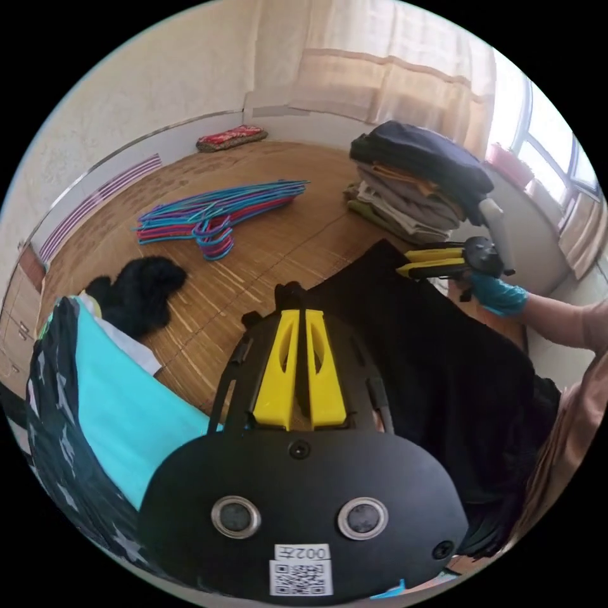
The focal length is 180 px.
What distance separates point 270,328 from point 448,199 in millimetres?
460

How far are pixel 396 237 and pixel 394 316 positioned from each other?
0.919 feet

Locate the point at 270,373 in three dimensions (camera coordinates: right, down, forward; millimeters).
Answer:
(-16, 29, 77)

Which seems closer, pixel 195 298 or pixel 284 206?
pixel 195 298

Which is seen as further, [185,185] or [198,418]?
[185,185]

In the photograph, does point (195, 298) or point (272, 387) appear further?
point (195, 298)

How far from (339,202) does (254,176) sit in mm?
418

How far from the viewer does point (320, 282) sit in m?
0.320

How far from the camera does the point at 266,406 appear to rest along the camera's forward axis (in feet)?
0.210

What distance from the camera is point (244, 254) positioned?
351mm

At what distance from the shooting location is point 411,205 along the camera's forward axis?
0.367 m

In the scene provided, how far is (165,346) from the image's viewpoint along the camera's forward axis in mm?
234

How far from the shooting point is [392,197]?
38.3 centimetres

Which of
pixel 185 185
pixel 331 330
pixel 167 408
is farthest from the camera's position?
pixel 185 185

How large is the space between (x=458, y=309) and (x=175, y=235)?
0.676m

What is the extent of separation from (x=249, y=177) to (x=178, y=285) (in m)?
0.614

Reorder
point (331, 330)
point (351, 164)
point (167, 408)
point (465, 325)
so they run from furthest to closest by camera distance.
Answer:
point (351, 164)
point (465, 325)
point (167, 408)
point (331, 330)

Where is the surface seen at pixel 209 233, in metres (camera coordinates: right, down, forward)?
(-0.168, -0.131, 0.267)

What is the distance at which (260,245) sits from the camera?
371 millimetres

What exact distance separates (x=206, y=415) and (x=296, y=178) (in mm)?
807

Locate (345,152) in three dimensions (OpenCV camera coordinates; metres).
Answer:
(0.288, -1.161, 1.004)

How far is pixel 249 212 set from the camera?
410mm

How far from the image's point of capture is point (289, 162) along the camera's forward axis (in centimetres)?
76.1
